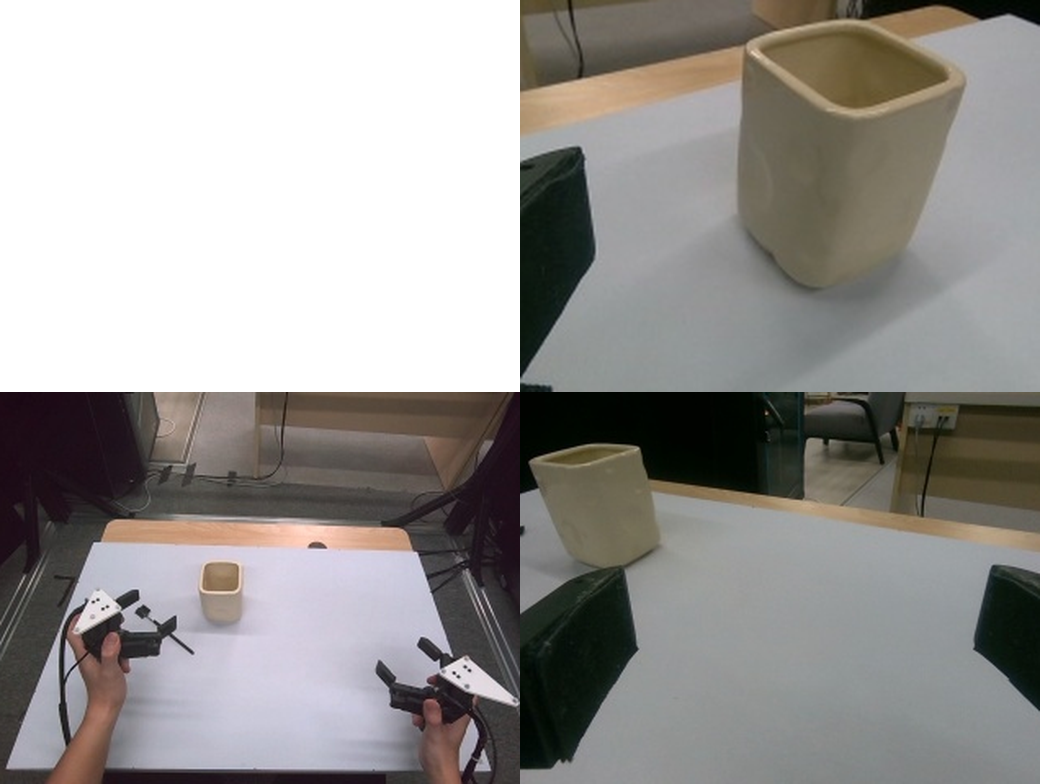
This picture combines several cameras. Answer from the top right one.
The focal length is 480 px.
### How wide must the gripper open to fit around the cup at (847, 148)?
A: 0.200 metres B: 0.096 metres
B

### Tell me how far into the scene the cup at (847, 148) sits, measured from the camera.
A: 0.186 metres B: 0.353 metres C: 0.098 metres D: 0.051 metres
A

